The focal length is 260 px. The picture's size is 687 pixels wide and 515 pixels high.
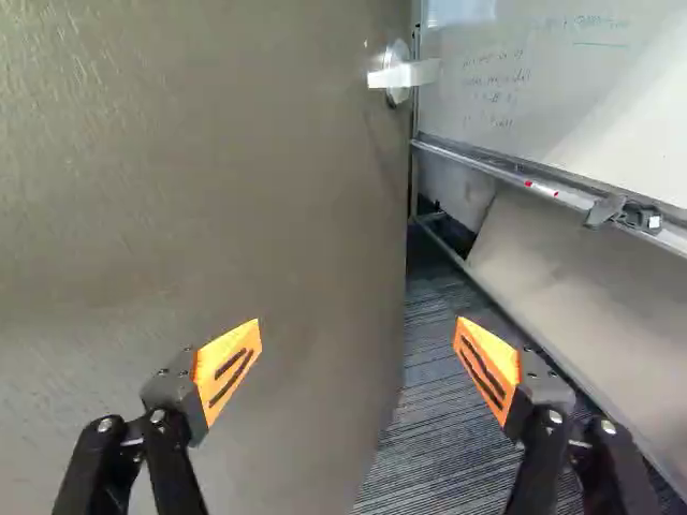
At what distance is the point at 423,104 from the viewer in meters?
1.494

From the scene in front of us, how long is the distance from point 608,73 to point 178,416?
101.4cm

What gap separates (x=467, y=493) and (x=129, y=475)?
37.05 inches

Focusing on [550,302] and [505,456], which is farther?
[550,302]

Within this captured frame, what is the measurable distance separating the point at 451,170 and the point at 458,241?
0.534 meters

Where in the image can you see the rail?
[510, 175]

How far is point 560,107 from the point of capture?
2.430 ft

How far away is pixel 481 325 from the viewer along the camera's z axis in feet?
3.961

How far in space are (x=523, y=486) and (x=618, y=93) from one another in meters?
0.918

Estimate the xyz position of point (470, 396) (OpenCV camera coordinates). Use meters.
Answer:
(0.437, 0.476, 0.946)

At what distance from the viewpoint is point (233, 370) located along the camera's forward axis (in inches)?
5.99

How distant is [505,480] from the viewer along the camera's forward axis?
738 mm

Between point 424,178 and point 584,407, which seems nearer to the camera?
point 584,407

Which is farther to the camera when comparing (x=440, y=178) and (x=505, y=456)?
(x=440, y=178)

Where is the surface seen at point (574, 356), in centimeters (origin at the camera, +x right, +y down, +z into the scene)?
(82.4, 32.8, 93.7)

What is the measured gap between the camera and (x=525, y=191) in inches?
44.11

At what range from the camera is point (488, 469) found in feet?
2.507

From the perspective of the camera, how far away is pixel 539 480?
0.082 m
